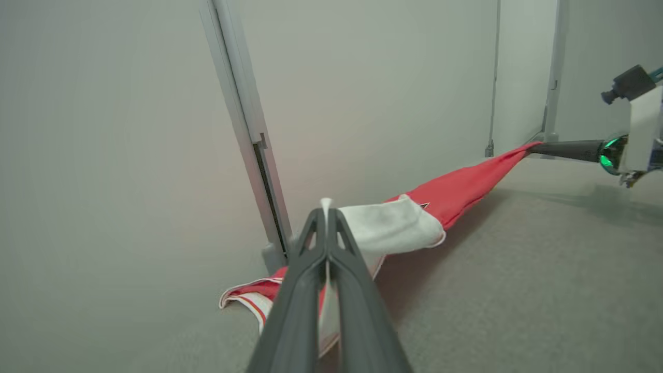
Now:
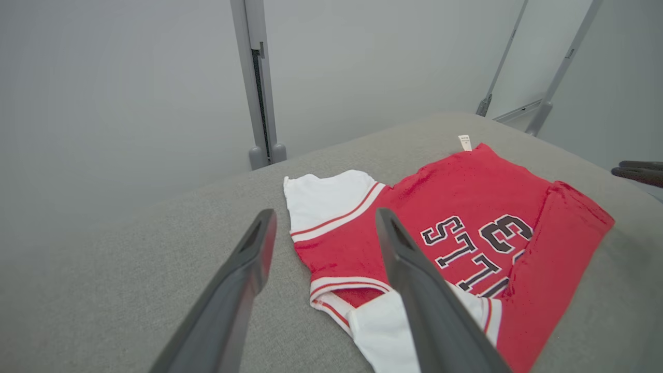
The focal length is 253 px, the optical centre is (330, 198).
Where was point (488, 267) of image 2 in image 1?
out of view
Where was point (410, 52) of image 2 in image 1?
[409, 115]
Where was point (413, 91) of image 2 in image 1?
[420, 152]
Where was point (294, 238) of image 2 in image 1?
out of view
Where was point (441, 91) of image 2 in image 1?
[446, 146]
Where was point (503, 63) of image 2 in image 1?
[494, 109]
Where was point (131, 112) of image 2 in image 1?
[120, 234]
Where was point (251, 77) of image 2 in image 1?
[256, 170]
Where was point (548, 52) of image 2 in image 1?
[529, 90]
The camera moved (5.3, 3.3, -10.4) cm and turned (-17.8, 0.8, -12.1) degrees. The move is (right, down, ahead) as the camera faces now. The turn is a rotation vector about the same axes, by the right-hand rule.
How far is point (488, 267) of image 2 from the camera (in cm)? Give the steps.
In image 1: out of view, so can't triangulate
Depth ≈ 28.6 cm
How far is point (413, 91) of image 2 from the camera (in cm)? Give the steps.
In image 1: (420, 152)
Lens distortion: small
Without the rotation = (420, 152) rotated by (17.8, -0.8, 12.1) degrees = (442, 87)
Disparity in x = 442 - 413 = 29 px
Pixels from centre = 442 - 330 = 112 px
Depth = (focal length · move right - pixels from centre · move ahead) / disparity = (253 · 5.3 - 112 · (-10.4)) / 29 = (1340.9 - (-1164.8)) / 29 = 2505.7 / 29 = 86.4 cm
